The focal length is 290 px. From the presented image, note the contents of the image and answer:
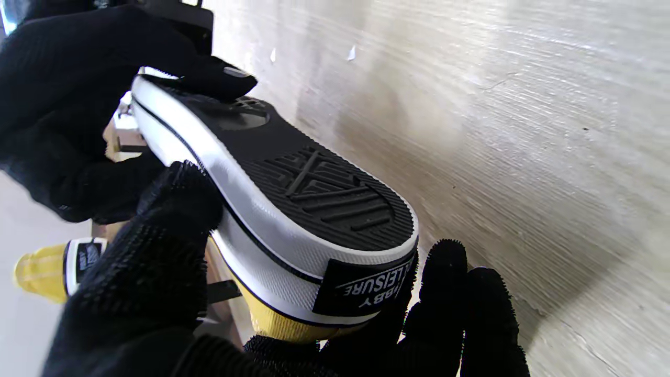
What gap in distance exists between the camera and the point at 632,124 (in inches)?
3.47

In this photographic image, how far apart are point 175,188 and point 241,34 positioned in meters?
0.361

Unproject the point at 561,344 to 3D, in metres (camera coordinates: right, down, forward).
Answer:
(0.090, 0.055, 0.108)

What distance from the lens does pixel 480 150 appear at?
129mm

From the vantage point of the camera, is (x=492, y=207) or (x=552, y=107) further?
(x=492, y=207)

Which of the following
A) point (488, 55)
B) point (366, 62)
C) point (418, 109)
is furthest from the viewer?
point (366, 62)

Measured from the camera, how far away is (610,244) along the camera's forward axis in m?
0.095

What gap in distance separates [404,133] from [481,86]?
0.152 feet

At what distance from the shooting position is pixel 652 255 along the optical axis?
8.6 centimetres

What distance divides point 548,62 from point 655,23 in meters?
0.028

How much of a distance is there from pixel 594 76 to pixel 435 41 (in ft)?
0.231

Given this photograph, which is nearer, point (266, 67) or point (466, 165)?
point (466, 165)

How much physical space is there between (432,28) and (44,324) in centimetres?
61.3

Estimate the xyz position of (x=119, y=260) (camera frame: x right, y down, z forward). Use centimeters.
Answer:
(-4.3, 1.2, 5.8)

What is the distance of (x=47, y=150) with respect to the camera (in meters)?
0.129

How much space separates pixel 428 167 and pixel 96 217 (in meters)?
0.172

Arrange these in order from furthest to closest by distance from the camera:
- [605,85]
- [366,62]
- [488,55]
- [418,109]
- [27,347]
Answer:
[27,347] → [366,62] → [418,109] → [488,55] → [605,85]

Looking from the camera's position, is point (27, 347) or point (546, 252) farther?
point (27, 347)

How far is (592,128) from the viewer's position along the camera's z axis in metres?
0.096

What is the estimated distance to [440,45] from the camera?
0.140 meters

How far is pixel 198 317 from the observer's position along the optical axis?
0.064m

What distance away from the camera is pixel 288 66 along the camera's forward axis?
0.891ft

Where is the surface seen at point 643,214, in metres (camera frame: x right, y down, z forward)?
(0.099, 0.005, 0.088)
